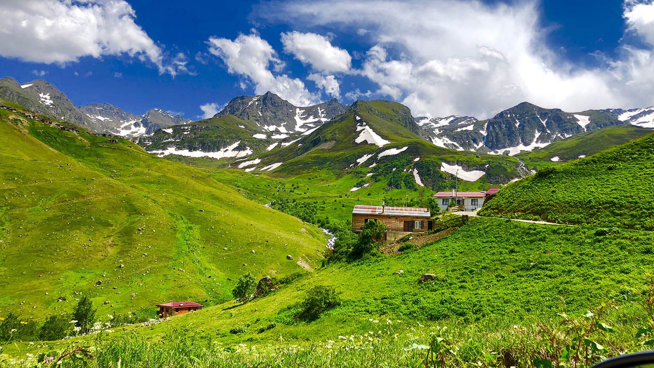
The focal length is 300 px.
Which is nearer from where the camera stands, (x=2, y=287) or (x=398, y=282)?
(x=398, y=282)

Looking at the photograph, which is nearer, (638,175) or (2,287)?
(638,175)

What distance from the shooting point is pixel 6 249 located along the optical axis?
2343 inches

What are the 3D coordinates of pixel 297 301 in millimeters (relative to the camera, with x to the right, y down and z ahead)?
(-3039, 12002, 30516)

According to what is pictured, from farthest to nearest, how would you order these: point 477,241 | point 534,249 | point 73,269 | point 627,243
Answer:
point 73,269
point 477,241
point 534,249
point 627,243

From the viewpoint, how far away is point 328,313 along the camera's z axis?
2466 centimetres

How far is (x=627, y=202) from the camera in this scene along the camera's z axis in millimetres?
29031

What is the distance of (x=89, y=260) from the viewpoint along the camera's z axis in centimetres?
6322

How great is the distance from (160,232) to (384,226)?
6196cm

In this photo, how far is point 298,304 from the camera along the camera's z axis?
29219 mm

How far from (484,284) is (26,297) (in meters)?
67.5

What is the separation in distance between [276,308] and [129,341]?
2752 cm

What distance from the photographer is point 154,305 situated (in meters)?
53.8

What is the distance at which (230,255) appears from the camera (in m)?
77.5

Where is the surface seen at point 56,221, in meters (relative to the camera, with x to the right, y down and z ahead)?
(-63.78, 8.89, 70.69)

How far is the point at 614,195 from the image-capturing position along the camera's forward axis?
31109mm

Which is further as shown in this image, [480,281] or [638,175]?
[638,175]

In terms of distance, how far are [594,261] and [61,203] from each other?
105 m

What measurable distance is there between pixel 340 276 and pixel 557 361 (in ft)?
113

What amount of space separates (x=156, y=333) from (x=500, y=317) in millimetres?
31396

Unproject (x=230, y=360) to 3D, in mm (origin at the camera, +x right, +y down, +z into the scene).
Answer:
(-1763, 3235, 5500)

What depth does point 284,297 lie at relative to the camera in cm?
3588

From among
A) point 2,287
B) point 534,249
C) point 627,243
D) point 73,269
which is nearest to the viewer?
point 627,243
